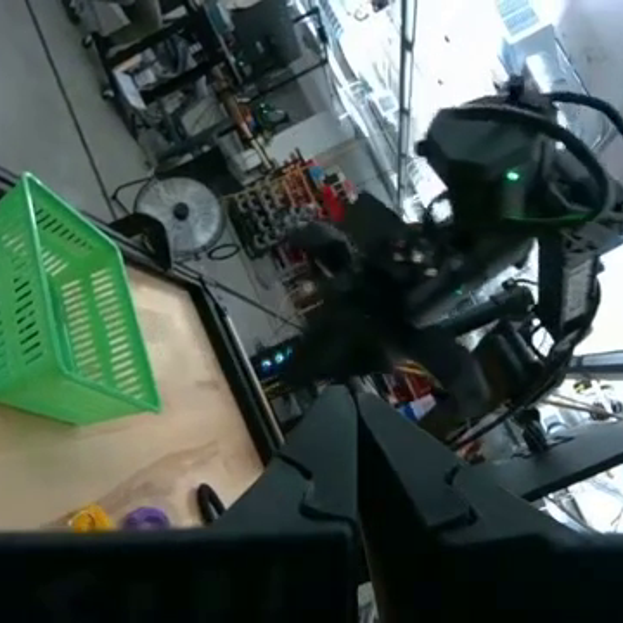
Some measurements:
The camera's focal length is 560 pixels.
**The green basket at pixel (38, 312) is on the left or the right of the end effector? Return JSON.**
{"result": "left"}

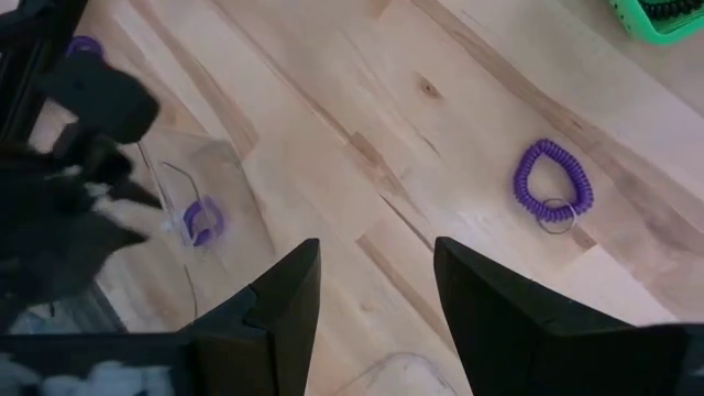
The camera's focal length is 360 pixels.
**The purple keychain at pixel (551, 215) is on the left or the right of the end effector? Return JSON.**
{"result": "right"}

